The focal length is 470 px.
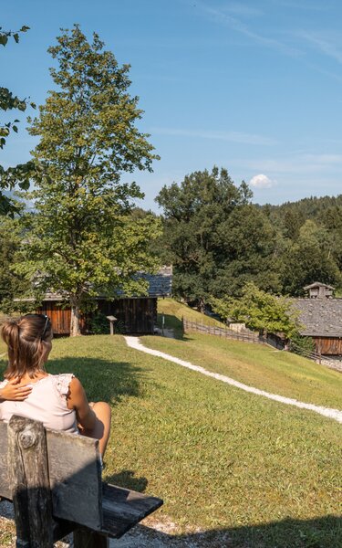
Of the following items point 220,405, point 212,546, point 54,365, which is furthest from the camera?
point 54,365

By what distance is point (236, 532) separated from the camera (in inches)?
238

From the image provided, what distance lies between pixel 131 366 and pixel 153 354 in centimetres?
640

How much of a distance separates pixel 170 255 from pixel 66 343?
37.5 meters

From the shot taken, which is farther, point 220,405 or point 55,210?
point 55,210

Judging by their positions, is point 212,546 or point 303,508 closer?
point 212,546

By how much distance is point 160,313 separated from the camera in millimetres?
53500

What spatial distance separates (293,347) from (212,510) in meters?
42.2

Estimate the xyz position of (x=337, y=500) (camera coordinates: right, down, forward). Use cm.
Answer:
(252, 341, 710)

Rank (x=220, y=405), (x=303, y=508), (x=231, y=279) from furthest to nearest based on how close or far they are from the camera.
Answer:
(x=231, y=279)
(x=220, y=405)
(x=303, y=508)

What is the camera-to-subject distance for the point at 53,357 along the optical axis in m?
20.0

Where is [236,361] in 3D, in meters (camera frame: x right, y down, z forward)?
(4.05, 5.38, 29.05)

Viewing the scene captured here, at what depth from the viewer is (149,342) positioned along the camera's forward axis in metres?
29.5

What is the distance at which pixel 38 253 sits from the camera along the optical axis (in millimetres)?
27922

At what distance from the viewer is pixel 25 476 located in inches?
132

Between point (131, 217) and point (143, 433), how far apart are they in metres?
23.4

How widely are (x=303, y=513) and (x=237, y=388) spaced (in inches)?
484

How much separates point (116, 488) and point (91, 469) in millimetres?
1029

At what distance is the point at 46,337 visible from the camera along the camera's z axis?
4.06 metres

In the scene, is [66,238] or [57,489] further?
[66,238]

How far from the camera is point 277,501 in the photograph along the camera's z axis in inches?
272

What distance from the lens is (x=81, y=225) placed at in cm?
2916

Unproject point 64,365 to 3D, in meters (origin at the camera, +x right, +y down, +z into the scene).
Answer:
(-3.86, 3.32, 17.03)
